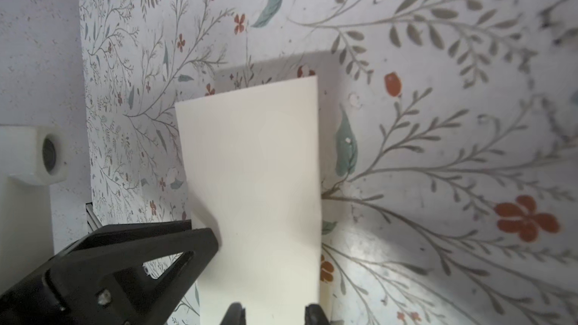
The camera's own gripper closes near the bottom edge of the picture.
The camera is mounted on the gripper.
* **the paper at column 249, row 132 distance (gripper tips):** 3 in.
